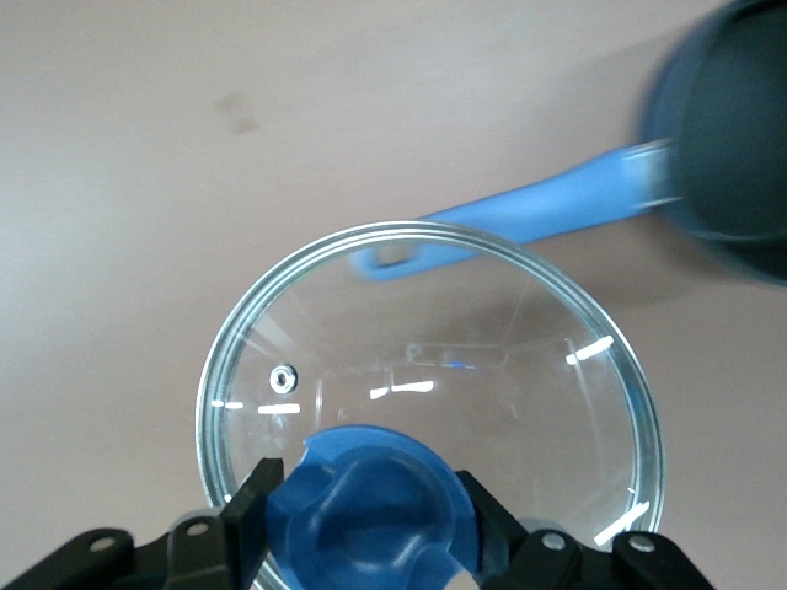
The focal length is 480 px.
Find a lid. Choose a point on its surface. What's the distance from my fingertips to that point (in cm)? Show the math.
Where the fingertips would meet: at (367, 480), depth ≈ 16.4 cm
Lid: at (485, 357), depth ≈ 36.0 cm
Ahead = object depth − fingertip depth = 36.0 − 16.4 = 19.6 cm
Right of the fingertips ≈ 7.7 cm
Down from the fingertips ≈ -1.9 cm
Distance = √(ahead² + right² + down²) = √(19.6² + 7.7² + (-1.9)²) = 21.1 cm
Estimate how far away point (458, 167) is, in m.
0.344
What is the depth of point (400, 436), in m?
0.136
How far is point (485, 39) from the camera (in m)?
0.316
